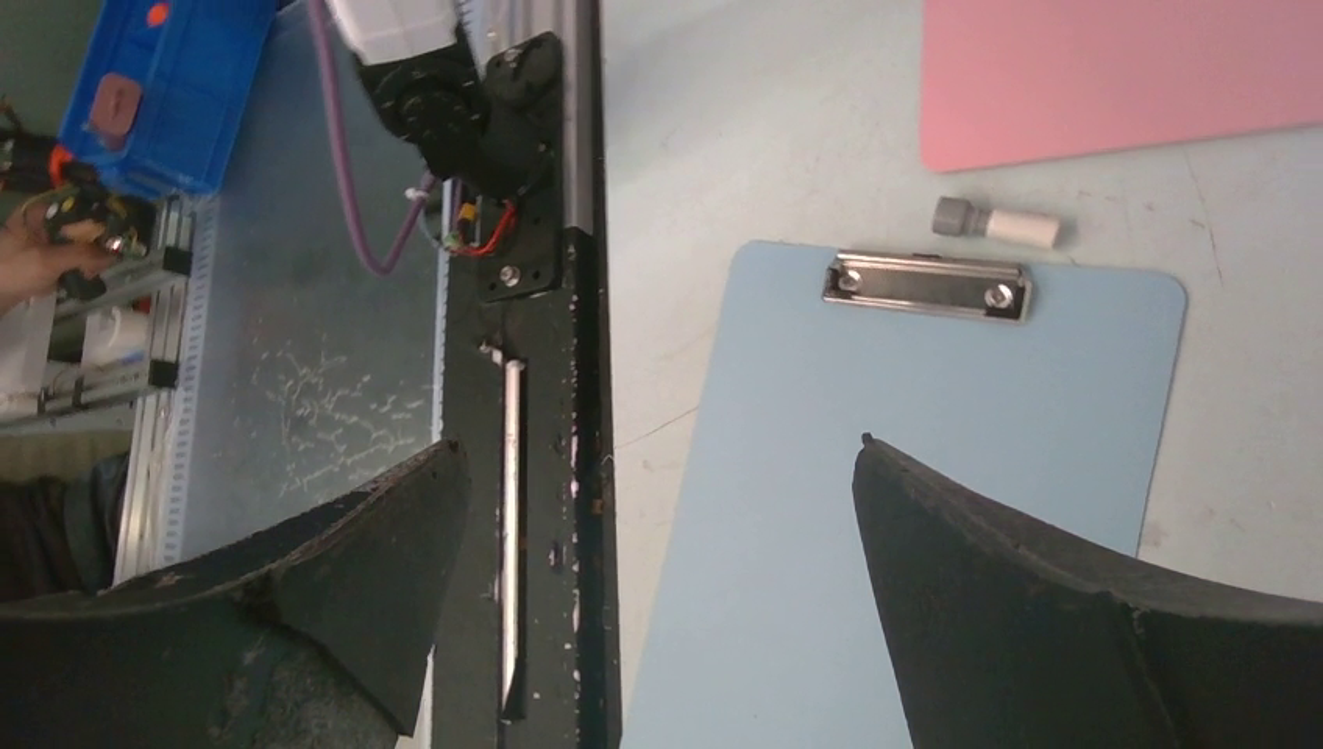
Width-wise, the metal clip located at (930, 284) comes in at 2.9 centimetres.
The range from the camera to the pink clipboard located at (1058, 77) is 32.7 centimetres.
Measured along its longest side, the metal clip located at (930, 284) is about 9.8 centimetres.
